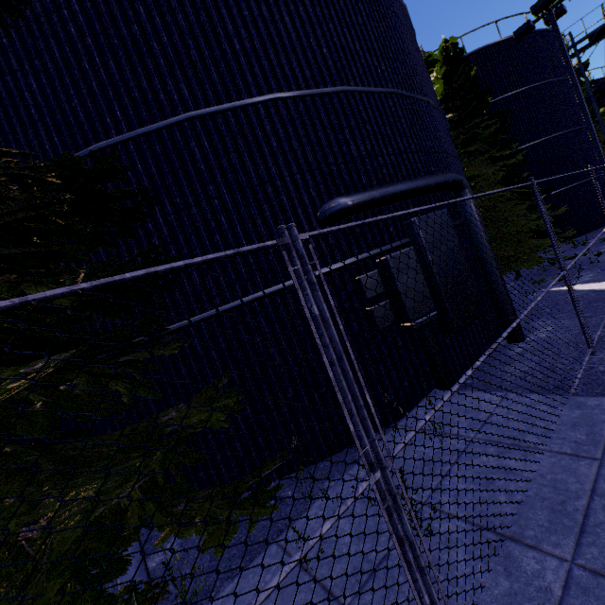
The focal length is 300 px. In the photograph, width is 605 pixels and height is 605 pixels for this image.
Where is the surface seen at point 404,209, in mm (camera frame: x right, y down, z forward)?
(2017, -1848, 6004)

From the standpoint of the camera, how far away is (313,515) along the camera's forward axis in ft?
12.1

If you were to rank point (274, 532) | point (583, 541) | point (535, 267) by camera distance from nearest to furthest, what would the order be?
1. point (583, 541)
2. point (274, 532)
3. point (535, 267)

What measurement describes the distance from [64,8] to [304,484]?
830 cm

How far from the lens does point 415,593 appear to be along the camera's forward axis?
1904mm

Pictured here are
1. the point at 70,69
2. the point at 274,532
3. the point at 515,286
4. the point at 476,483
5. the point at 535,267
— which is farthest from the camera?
the point at 535,267

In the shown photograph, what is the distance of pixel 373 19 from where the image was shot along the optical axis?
6578mm

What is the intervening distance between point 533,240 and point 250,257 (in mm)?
12626

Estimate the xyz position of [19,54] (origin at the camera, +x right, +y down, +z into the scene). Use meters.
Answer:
(-4.50, -3.95, 4.81)

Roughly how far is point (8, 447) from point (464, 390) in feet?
19.3

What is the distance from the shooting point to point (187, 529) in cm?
206

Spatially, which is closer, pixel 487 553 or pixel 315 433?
pixel 487 553

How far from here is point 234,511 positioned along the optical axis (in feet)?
7.08

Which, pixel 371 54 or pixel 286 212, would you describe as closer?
pixel 286 212

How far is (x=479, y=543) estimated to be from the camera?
7.80 feet

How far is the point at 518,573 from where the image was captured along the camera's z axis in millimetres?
2309

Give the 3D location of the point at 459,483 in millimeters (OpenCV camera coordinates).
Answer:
(1740, 2001, 3344)

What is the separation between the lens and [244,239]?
4965 mm

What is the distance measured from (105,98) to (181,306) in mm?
3504

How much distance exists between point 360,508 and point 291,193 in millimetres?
4654

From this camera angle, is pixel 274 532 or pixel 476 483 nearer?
pixel 476 483

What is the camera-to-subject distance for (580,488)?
2.78m

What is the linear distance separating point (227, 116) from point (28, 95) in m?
3.15
